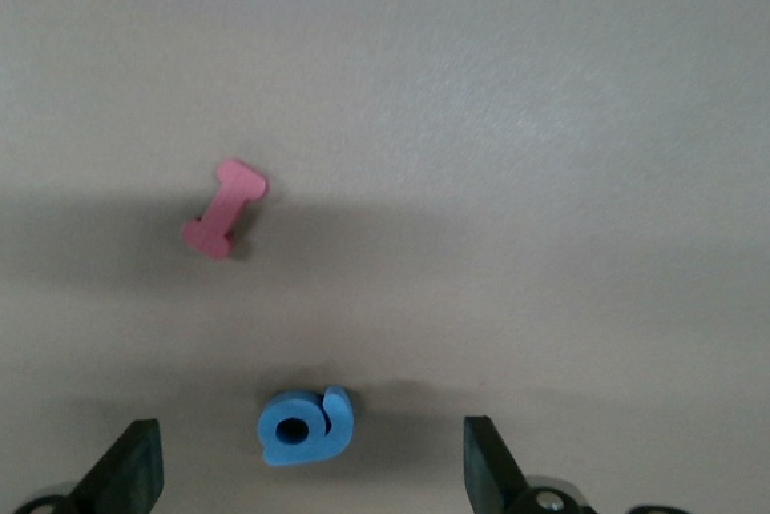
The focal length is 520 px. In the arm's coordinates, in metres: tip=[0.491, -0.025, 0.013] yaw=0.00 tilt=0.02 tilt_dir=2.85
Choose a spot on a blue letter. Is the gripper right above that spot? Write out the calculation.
Blue letter: pixel (305, 426)
Spot straight below the gripper: (316, 410)
Offset right in the picture ≈ -0.004 m
Offset up in the picture ≈ -0.008 m
Picture right, in the arm's axes = (cos(yaw), sin(yaw)) = (cos(0.00), sin(0.00)) = (1.000, 0.000)
Picture up, in the arm's axes = (-sin(yaw), cos(yaw)) = (0.000, 1.000)
Move = offset right × picture right + offset up × picture up = -0.004 × (1.000, 0.000) + (-0.008) × (0.000, 1.000) = (-0.004, -0.008) m
Goal = tip + move = (0.491, -0.025) + (-0.004, -0.008) = (0.487, -0.033) m
Length of the move = √((-0.004)² + (-0.008)²) = 0.009 m
Lined up (within 0.02 m)? 0.009 < 0.02, so yes
